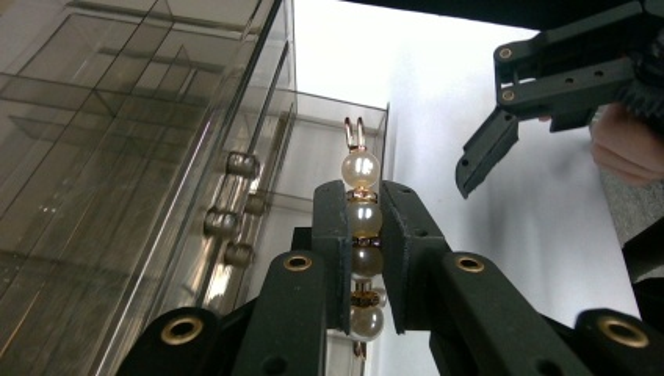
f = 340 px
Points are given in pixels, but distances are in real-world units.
Operator: Point (561, 304) is how far from point (620, 91)?
Robot: About 12.9 cm.
Operator: Point (262, 90) is how far from point (210, 193)?
Robot: About 6.4 cm.
Operator: Point (367, 118) is how far from point (241, 82)?
Robot: About 11.9 cm.
Operator: What distance is point (367, 118) from the camera at?
Robot: About 23.7 cm.
Operator: Which of point (241, 82) and point (262, 90) is at the greater distance from the camera?
Robot: Point (262, 90).
Operator: Please report the distance between the lens and point (561, 304).
Robot: About 20.0 cm.
Operator: I'd like to know which is nearer the camera: point (445, 301) or point (620, 91).
Robot: Point (445, 301).
